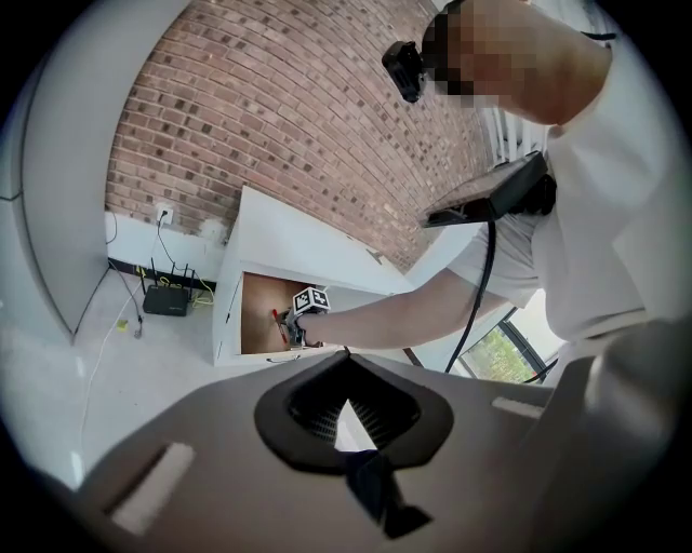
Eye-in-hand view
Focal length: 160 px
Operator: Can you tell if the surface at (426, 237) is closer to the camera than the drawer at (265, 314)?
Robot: no
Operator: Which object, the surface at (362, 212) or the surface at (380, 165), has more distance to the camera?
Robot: surface at (362, 212)
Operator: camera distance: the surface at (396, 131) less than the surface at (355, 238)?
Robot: yes
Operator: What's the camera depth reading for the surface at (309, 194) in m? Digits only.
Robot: 0.913
